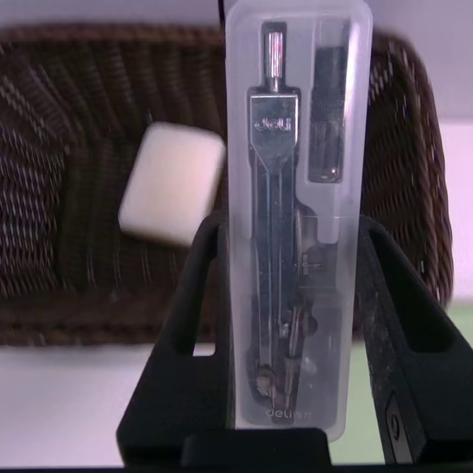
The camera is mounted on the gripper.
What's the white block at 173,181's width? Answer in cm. I'd put it at 6.4 cm.
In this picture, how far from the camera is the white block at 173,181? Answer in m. 0.308 m.
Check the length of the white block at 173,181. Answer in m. It's about 0.090 m long.
